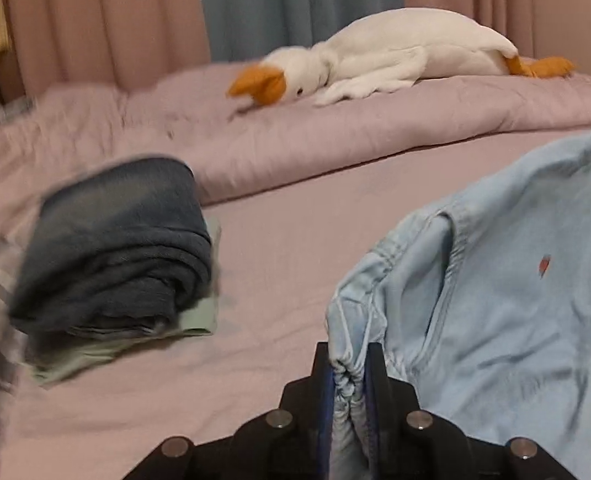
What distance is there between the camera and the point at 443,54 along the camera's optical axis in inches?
22.41

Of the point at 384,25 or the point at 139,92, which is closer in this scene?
the point at 384,25

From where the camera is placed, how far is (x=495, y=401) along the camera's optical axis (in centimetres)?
13.8

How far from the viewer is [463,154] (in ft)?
1.512

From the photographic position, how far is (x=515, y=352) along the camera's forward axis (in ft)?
0.482

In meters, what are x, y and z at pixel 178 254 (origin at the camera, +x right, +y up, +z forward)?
(-0.089, -0.010, 0.245)

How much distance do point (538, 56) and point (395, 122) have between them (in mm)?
1369

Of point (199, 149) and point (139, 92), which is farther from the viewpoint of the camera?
point (139, 92)

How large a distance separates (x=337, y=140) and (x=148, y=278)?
12.30 inches

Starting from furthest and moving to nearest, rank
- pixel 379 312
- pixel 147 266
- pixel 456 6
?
pixel 456 6 → pixel 147 266 → pixel 379 312

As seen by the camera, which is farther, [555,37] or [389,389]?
[555,37]

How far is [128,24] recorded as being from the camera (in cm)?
82.9

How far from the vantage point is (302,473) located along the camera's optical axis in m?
0.059

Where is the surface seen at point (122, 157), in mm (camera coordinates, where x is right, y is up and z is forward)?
(-285, 136, 487)

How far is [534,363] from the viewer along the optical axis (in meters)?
0.144

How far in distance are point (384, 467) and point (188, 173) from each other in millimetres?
344

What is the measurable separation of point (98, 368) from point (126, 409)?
0.195ft

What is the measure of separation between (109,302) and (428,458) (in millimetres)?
229

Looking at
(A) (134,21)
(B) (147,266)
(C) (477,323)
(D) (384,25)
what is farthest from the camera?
(A) (134,21)

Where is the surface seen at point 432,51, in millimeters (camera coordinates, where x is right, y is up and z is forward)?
(259, 392, 567)

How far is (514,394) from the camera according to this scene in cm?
13.7

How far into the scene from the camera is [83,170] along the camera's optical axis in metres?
0.505

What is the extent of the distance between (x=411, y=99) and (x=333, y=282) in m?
0.369
